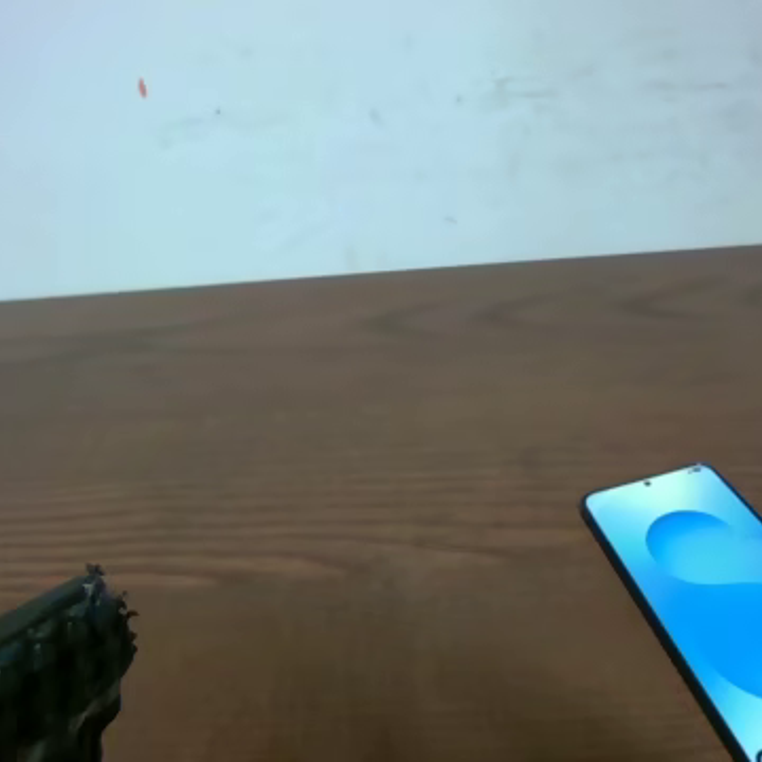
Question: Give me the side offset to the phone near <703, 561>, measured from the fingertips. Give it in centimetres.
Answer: About 10.8 centimetres right, I think.

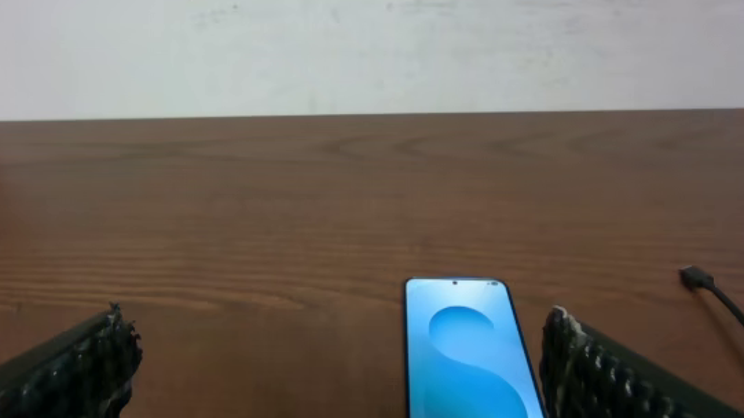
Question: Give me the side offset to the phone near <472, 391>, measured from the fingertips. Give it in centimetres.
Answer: About 7.4 centimetres right, I think.

